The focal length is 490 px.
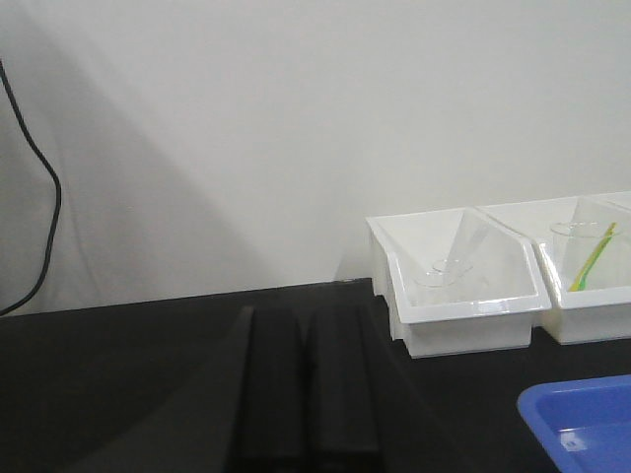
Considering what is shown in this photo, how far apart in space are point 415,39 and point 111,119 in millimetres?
462

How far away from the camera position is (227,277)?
0.793 metres

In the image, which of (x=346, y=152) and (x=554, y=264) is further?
(x=346, y=152)

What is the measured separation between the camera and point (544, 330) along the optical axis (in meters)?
0.558

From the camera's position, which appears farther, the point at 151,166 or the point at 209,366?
the point at 151,166

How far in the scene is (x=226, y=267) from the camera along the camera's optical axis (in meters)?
0.789

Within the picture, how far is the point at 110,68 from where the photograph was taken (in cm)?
72.0

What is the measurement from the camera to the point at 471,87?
727 millimetres

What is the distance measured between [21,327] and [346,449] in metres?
0.816

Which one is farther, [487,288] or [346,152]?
[346,152]

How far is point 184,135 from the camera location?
29.22 inches

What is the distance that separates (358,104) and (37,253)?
21.67 inches

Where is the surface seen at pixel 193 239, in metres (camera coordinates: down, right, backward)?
(0.033, -0.173, -0.778)

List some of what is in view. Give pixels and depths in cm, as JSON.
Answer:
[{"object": "black benchtop", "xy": [117, 374], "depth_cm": 57.5}, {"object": "shallow blue plastic tray", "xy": [582, 423], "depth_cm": 39.8}]

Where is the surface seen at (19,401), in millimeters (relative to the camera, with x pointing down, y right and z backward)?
(199, -310, -543)

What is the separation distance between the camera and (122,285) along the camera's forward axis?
79.3 cm

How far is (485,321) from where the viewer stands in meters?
0.516

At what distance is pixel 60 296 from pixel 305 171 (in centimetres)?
44.0
